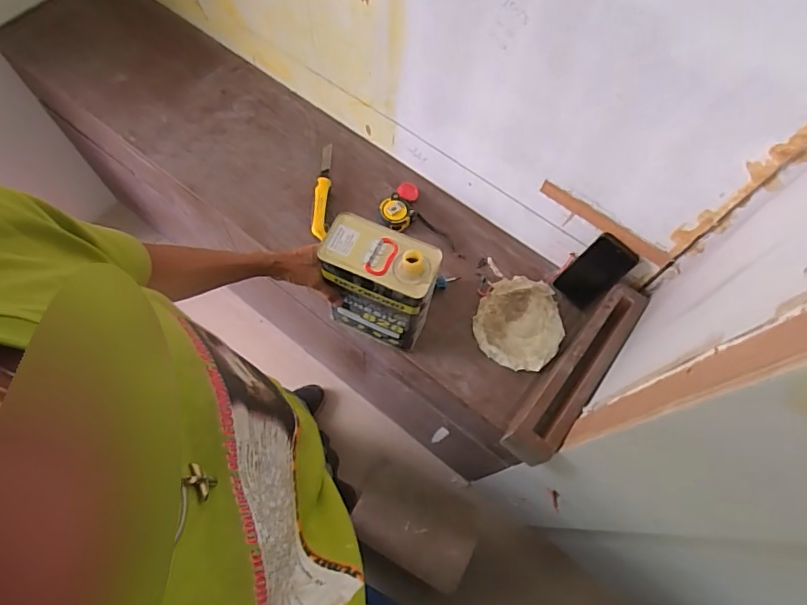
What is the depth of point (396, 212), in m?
0.98
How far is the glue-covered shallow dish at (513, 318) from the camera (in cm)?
91.4
